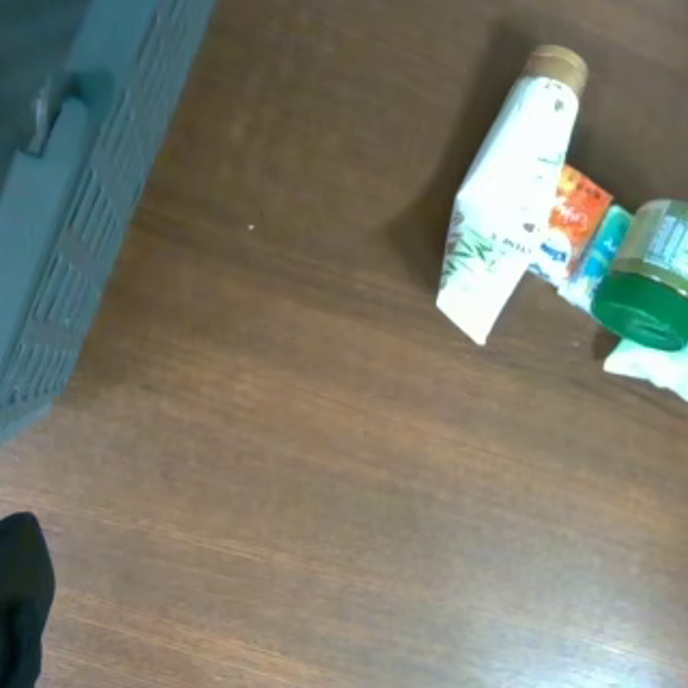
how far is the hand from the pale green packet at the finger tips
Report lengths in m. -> 0.434 meters.
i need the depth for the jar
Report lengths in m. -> 0.435 meters.
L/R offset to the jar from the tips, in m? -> Right 0.157 meters.
